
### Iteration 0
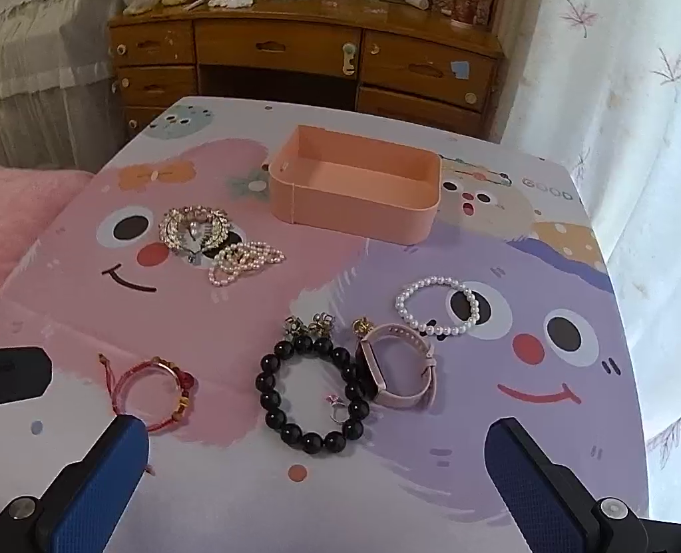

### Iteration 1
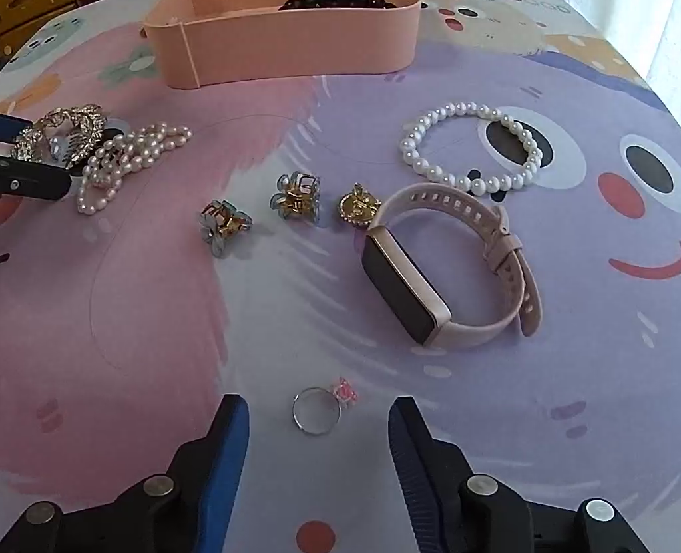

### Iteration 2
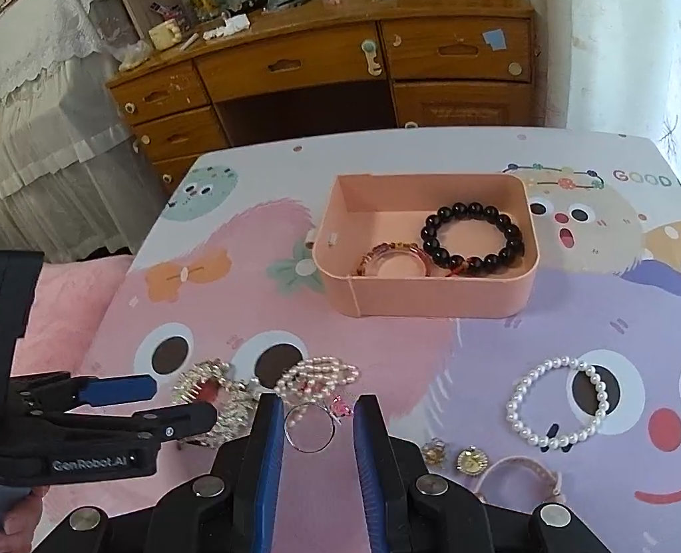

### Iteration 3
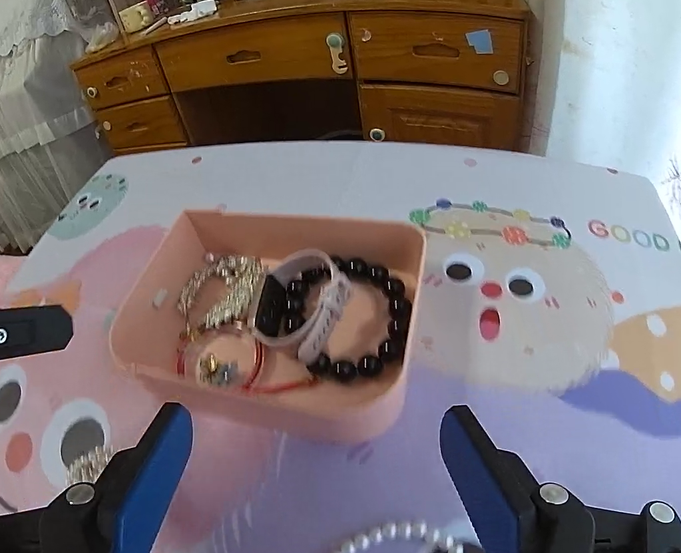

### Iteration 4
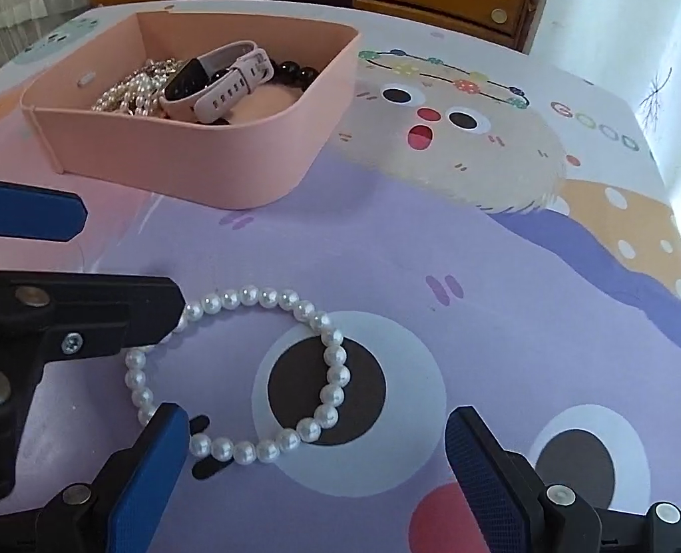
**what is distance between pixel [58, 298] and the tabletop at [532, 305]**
~16.9 cm

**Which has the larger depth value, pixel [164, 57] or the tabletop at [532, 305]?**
pixel [164, 57]

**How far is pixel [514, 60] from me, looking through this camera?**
~31.3 cm

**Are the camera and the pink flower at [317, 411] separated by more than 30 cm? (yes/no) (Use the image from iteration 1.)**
no

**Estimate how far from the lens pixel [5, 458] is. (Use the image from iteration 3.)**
~21.4 cm

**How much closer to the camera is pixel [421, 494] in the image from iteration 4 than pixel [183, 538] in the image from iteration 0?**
9.7 cm

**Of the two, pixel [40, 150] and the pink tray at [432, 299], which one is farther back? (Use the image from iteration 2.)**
pixel [40, 150]

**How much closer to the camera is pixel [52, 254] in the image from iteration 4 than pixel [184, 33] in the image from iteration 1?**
3.4 cm

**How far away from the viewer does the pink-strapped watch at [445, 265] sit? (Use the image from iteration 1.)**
~16.5 cm

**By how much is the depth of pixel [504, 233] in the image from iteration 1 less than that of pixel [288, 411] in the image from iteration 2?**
14.3 cm

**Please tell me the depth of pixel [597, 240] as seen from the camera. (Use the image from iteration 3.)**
~28.3 cm

